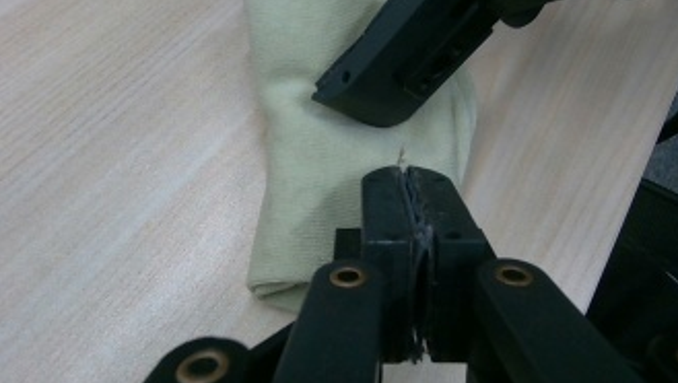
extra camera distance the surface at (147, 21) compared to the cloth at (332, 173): 4.3 cm.
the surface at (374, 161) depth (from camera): 10.5 cm.
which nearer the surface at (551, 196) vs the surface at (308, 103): The surface at (308, 103).
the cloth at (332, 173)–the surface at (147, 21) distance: 9.1 cm.
